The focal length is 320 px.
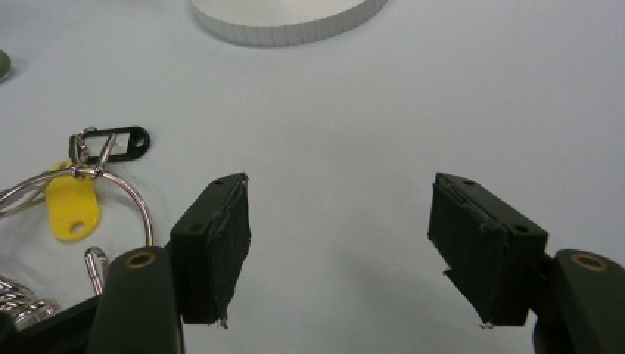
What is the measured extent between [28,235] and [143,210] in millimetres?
62

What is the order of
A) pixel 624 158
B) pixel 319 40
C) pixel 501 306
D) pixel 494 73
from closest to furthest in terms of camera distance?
pixel 501 306, pixel 624 158, pixel 494 73, pixel 319 40

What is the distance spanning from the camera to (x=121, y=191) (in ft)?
0.560

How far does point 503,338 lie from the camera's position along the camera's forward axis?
0.390 feet

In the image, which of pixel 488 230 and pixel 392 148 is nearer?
pixel 488 230

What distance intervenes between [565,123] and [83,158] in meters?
0.265

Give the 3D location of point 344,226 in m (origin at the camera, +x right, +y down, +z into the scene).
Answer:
(0.015, 0.023, 0.149)

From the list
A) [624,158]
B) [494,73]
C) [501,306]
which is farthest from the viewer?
[494,73]

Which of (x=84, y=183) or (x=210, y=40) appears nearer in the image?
(x=84, y=183)

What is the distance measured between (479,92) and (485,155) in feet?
0.154

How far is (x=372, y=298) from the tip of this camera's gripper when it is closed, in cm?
5.0

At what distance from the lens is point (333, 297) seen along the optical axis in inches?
5.21

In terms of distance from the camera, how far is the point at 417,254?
13.9 cm

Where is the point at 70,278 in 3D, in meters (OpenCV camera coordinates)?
(-0.111, 0.047, 0.146)

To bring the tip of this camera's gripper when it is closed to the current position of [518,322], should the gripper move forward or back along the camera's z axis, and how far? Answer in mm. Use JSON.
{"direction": "back", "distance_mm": 45}

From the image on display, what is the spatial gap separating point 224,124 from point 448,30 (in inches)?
6.57

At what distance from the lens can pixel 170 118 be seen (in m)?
0.198

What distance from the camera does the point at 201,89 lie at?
0.211 metres

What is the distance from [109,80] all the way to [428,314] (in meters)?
0.246

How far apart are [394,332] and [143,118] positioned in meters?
0.184

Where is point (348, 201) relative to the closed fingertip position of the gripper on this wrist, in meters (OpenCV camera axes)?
(0.009, 0.005, 0.044)

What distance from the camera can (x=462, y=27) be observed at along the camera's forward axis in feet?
0.733

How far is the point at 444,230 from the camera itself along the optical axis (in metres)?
0.085

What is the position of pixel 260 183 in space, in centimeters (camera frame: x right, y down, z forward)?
(-2.7, 0.4, 16.6)

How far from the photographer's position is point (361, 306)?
13.0 centimetres

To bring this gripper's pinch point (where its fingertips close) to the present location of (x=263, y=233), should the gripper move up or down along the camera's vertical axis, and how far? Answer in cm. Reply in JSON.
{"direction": "down", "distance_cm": 2.0}
